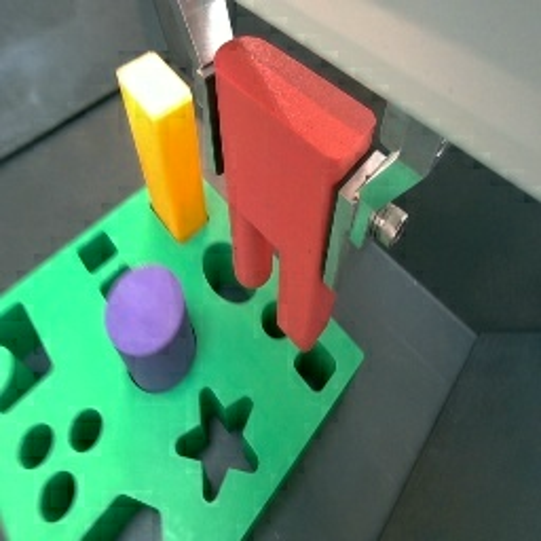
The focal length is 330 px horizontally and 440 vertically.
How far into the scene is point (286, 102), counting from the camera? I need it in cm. 11 centimetres
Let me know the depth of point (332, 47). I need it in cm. 8 centimetres
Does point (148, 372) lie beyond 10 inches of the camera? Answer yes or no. No
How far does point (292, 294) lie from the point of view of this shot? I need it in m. 0.16 metres
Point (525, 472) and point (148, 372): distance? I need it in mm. 250 millimetres
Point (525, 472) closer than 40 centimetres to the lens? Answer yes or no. Yes
